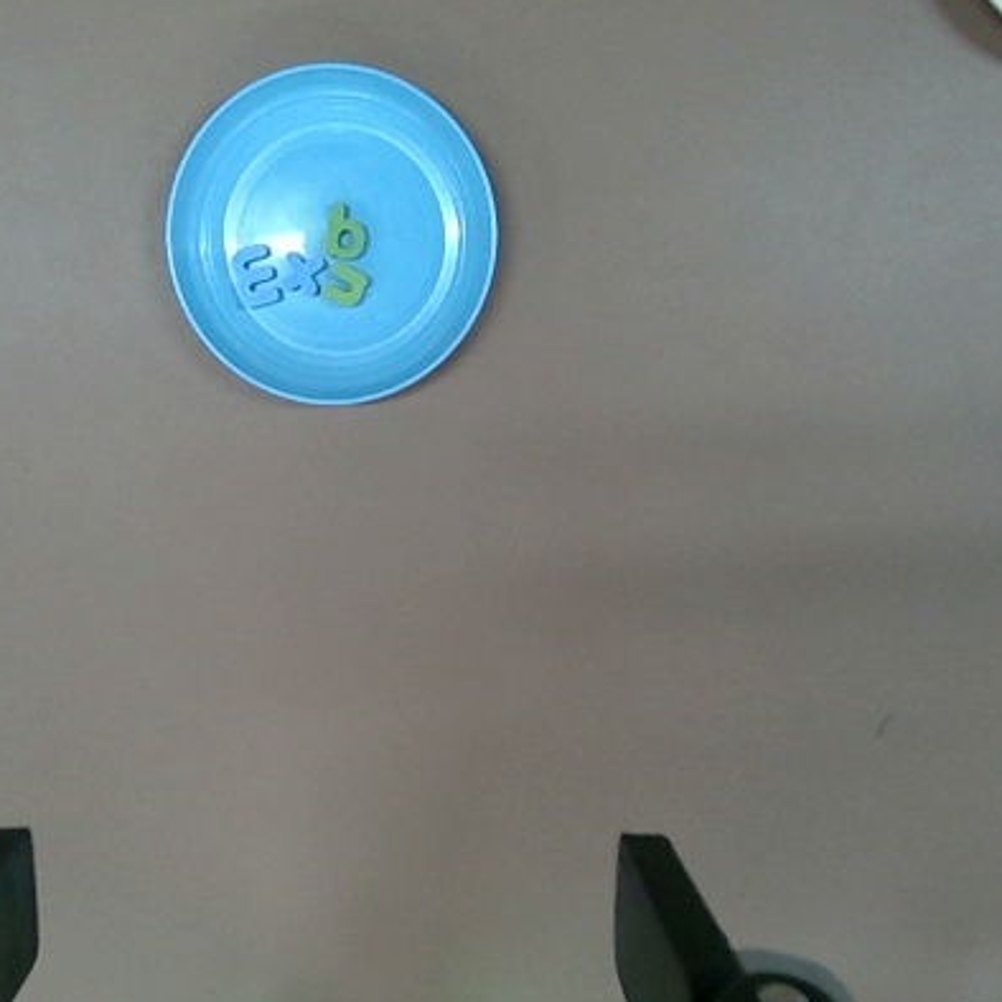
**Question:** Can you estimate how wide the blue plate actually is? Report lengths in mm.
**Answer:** 200 mm

